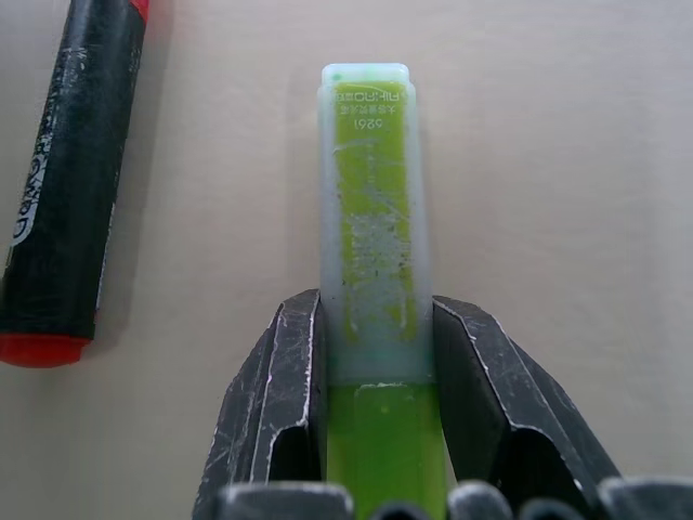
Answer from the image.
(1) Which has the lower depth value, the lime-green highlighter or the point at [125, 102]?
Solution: lime-green highlighter
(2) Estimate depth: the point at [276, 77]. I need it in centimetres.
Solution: 12
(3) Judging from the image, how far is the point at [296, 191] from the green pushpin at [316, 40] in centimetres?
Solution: green pushpin not visible
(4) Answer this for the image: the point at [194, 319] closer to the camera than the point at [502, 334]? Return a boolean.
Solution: false
